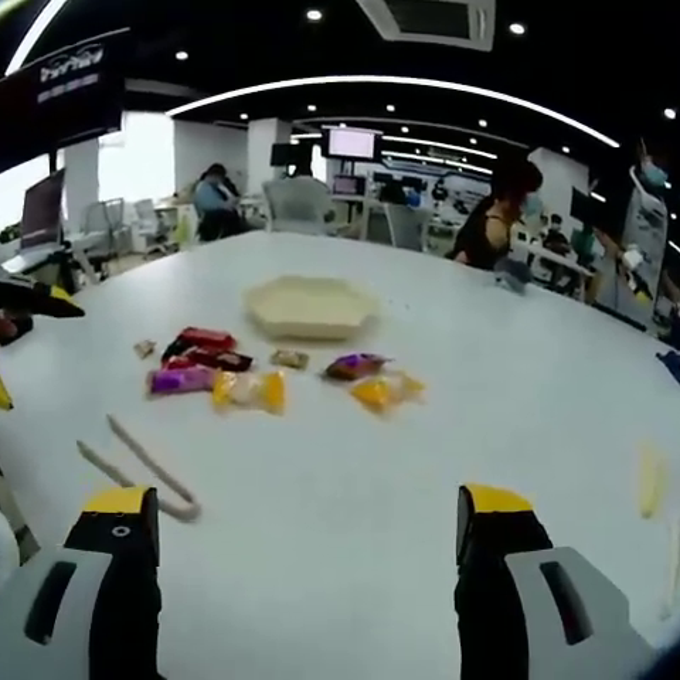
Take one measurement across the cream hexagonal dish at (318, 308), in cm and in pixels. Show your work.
True size: about 21.0 cm
Edges: (245, 304), (376, 311)
Apparent size = sqrt((376 - 245)^2 + (311 - 304)^2) = 131 px
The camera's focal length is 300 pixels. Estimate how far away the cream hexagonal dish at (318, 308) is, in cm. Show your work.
Depth = focal length * true size / apparent size = 300 * 21.0 / 131 = 48.1 cm
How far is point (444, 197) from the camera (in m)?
5.127
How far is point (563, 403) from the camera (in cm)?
29.9
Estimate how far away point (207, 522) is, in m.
0.181
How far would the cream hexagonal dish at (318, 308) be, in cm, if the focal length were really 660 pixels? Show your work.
Depth = focal length * true size / apparent size = 660 * 21.0 / 131 = 105.8 cm
